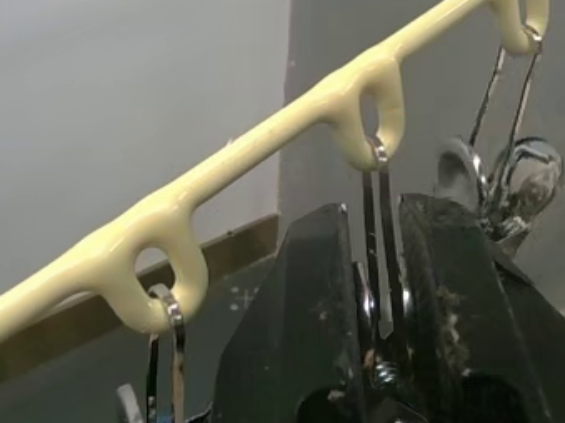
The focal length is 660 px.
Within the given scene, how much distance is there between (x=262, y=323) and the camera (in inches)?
2.96

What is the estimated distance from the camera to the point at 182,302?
3.75 inches

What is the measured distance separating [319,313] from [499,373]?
2.0 cm

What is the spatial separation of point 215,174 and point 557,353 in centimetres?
5.1

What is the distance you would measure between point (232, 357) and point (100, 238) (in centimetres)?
2.7

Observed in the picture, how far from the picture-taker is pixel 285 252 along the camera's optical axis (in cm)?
8.7

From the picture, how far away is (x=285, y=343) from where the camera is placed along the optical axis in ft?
0.234

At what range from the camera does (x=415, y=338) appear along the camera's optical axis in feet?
0.262

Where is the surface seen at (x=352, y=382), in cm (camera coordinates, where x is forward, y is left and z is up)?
(6.7, -0.7, -1.7)

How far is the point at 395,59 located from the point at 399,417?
55 millimetres

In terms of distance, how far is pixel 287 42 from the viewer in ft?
3.660

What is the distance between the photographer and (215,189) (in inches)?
3.73

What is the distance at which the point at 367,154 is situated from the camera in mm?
102

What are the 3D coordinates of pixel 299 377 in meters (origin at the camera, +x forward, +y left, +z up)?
(0.067, -0.002, -0.017)

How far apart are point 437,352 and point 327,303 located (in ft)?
0.044

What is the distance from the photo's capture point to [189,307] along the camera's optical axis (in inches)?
3.74

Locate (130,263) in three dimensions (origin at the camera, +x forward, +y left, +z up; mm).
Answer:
(89, 20, -7)
